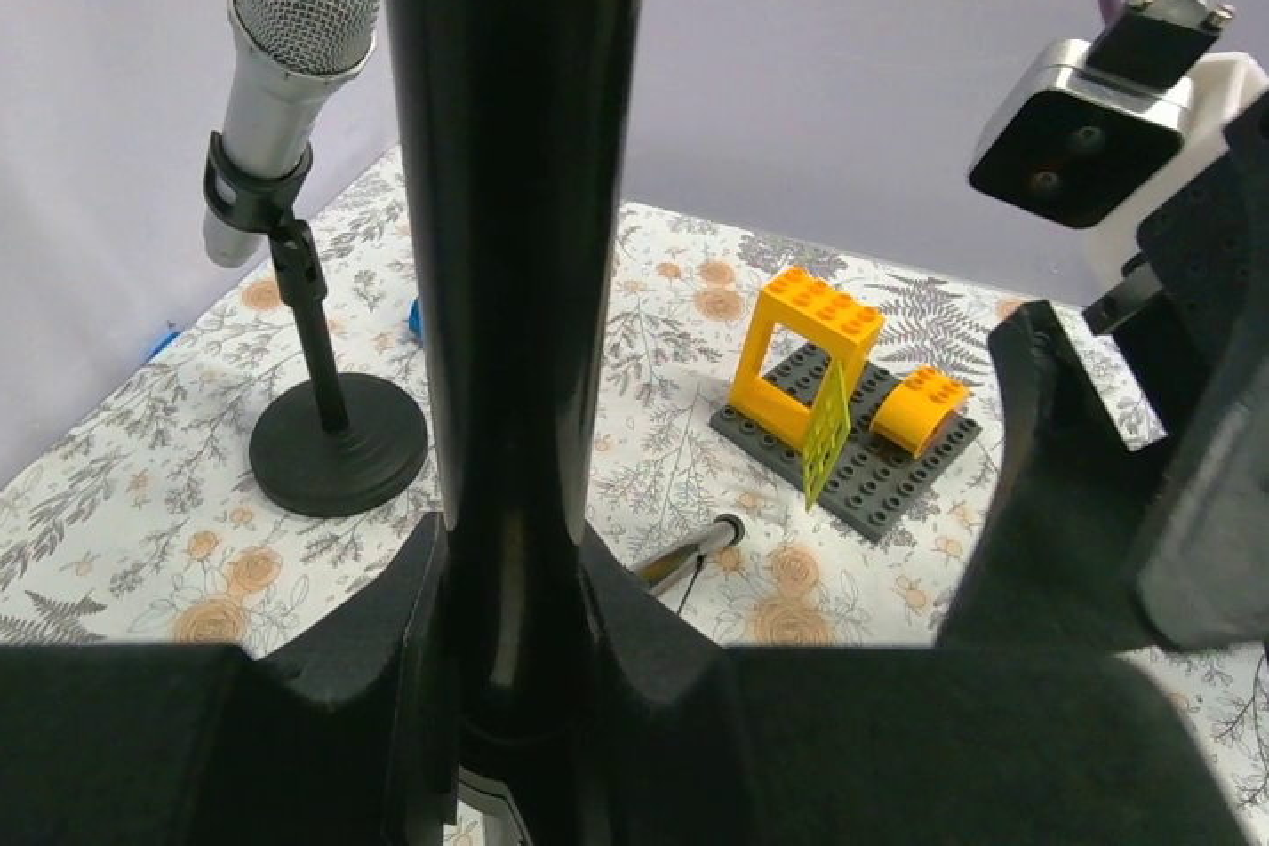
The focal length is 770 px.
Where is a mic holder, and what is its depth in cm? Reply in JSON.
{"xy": [342, 432], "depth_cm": 48.0}
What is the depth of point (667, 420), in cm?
51.7
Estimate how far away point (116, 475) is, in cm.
48.0
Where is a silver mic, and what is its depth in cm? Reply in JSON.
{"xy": [304, 32], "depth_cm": 24.6}
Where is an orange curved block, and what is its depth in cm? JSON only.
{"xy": [912, 415], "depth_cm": 45.8}
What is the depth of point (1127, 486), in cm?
19.8
